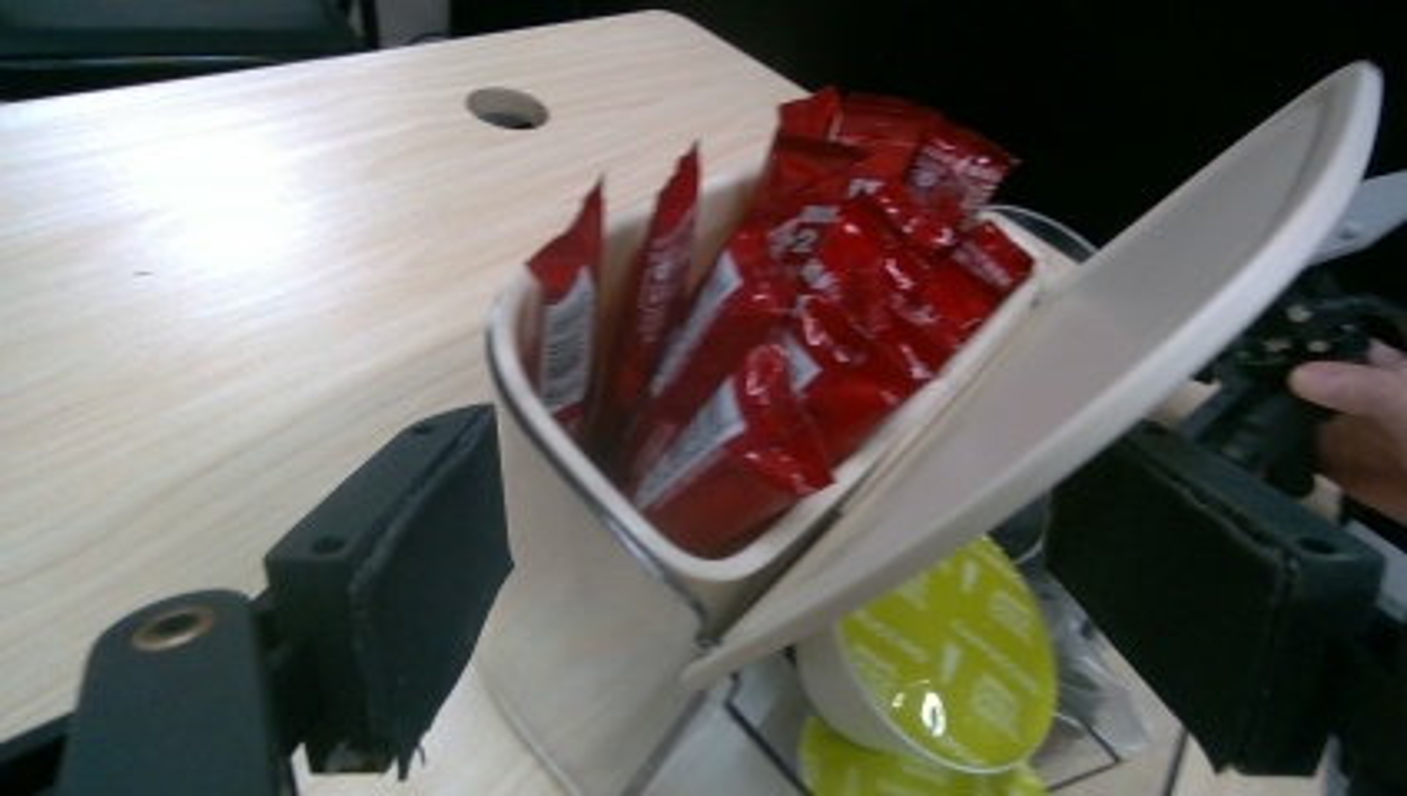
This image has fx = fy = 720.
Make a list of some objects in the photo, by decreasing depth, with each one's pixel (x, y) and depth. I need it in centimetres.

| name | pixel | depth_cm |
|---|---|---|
| red snack packet | [987, 250] | 20.5 |
| red snack packet | [954, 160] | 19.9 |
| red snack packet | [811, 117] | 18.0 |
| red snack packet | [655, 286] | 14.4 |
| red snack packet | [744, 296] | 13.6 |
| white plastic container | [954, 668] | 13.5 |
| red snack packet | [844, 383] | 13.3 |
| red snack packet | [559, 356] | 12.9 |
| red snack packet | [751, 452] | 11.9 |

